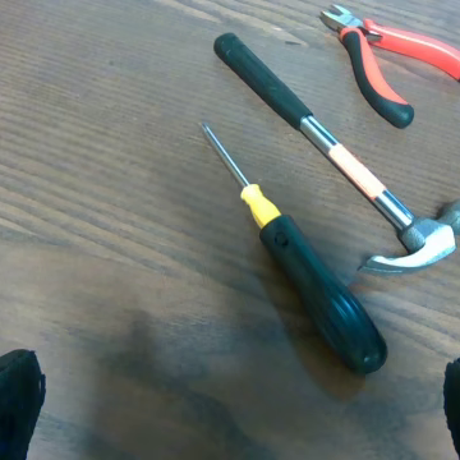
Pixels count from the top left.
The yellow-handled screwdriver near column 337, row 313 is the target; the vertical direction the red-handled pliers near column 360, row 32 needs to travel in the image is down.
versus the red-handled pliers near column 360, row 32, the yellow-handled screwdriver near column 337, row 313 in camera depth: closer
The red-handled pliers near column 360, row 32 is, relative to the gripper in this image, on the right.
